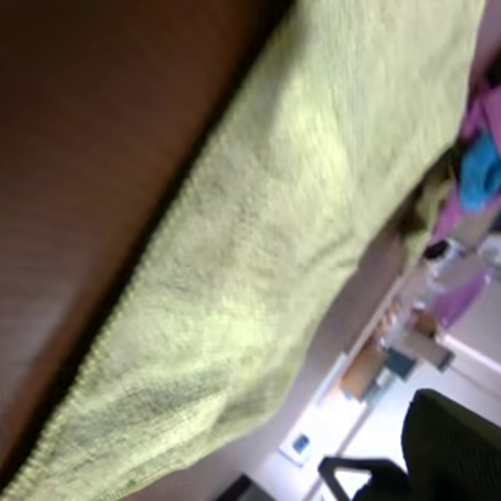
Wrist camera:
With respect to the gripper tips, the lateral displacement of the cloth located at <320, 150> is 0.051 m right.
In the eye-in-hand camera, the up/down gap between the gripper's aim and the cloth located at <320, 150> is 0.030 m up.
